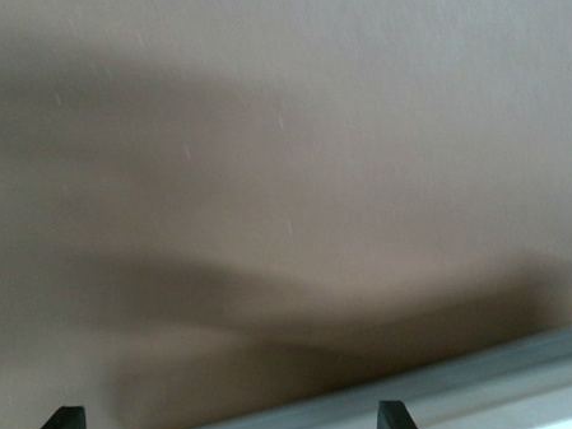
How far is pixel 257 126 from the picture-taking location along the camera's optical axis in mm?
196

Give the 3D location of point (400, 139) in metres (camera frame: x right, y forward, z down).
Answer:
(0.046, 0.203, -0.030)

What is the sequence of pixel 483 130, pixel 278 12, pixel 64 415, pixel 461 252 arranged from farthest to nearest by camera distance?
pixel 461 252
pixel 483 130
pixel 278 12
pixel 64 415

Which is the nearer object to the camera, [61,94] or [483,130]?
[61,94]

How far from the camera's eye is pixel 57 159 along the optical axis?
0.193 m

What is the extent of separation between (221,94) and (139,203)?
0.056 metres

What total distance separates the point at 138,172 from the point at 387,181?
10.3cm

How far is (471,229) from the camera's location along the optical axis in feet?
0.729

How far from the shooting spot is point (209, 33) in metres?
0.181

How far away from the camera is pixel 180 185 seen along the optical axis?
201 mm

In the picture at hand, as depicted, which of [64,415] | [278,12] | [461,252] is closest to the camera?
[64,415]

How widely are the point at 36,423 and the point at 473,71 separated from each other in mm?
260

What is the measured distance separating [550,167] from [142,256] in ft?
0.589

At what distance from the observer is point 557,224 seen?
0.225 m

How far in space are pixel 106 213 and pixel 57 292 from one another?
0.150 ft

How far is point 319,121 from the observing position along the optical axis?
197 mm

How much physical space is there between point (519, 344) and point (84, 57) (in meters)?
0.231

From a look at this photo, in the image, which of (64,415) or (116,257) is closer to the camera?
(64,415)

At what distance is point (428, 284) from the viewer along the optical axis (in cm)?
23.1

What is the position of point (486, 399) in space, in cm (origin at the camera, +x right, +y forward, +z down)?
(8.7, 21.4, 8.0)

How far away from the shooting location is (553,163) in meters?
0.214

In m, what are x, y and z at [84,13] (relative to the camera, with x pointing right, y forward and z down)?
(-0.072, 0.175, -0.072)
